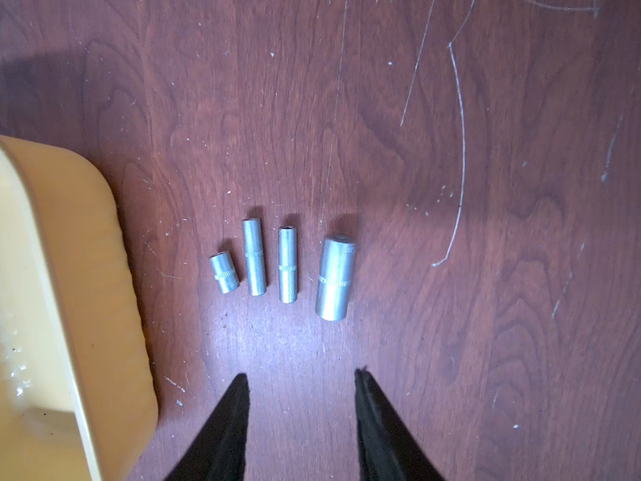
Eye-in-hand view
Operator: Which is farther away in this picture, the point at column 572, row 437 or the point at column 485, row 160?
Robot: point at column 572, row 437
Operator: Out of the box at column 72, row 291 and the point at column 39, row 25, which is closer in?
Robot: box at column 72, row 291
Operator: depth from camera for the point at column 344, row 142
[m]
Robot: 0.159
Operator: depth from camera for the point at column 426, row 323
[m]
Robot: 0.173
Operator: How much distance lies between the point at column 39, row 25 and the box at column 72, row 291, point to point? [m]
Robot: 0.171
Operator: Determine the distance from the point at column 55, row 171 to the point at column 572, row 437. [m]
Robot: 0.343
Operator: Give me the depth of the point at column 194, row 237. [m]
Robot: 0.183
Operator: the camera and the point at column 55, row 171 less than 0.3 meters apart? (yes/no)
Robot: Yes.
